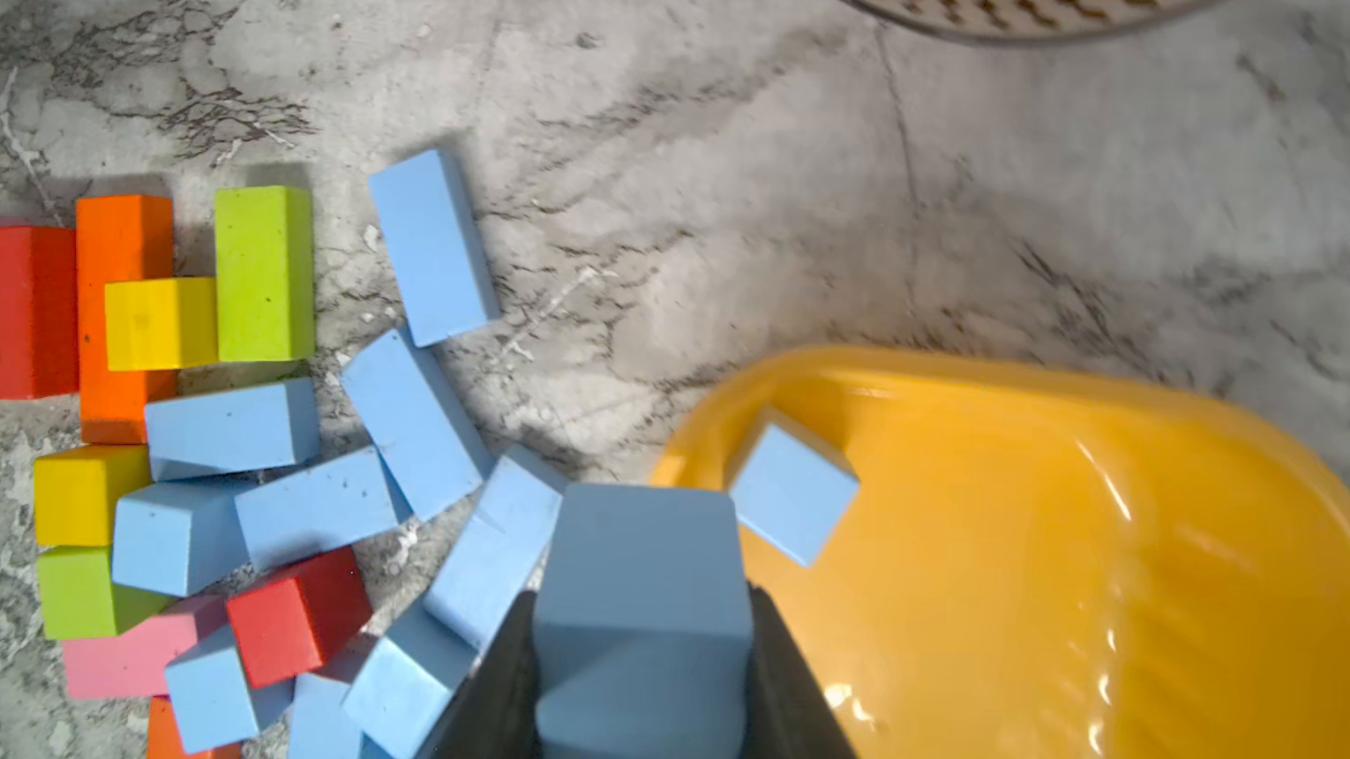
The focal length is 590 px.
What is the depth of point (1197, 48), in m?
0.188
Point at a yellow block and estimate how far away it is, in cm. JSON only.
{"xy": [161, 316], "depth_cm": 20.9}
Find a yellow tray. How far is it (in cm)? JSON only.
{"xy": [1091, 613], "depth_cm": 19.0}
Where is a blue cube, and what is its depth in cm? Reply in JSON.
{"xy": [797, 485], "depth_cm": 17.3}
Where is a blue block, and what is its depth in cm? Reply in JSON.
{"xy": [420, 194], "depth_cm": 21.1}
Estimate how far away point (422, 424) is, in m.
0.212
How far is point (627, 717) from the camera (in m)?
0.079
